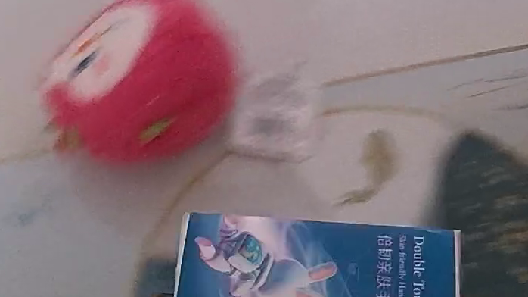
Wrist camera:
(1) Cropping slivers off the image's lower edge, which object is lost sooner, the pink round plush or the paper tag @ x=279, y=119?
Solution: the paper tag
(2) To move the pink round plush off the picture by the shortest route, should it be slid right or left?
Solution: left
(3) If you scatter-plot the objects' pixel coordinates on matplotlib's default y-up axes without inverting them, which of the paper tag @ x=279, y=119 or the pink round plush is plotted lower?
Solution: the pink round plush
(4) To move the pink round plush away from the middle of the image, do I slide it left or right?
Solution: left
